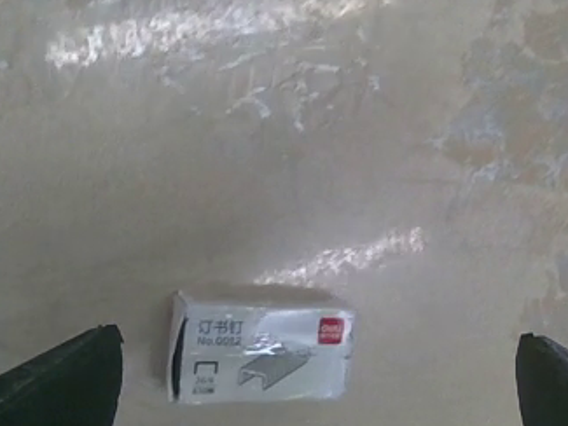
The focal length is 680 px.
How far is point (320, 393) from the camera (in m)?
0.218
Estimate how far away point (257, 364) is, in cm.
20.8
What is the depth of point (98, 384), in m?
0.132
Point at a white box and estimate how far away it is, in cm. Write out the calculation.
Position in the image: (245, 341)
Opposite edges: (170, 343), (352, 343)
Size in pixels = 352 - 170 = 182 px
Actual size ≈ 5.7 cm
Distance from the camera = focal length · actual size / size in pixels = 680 · 5.7 / 182 = 21.3 cm
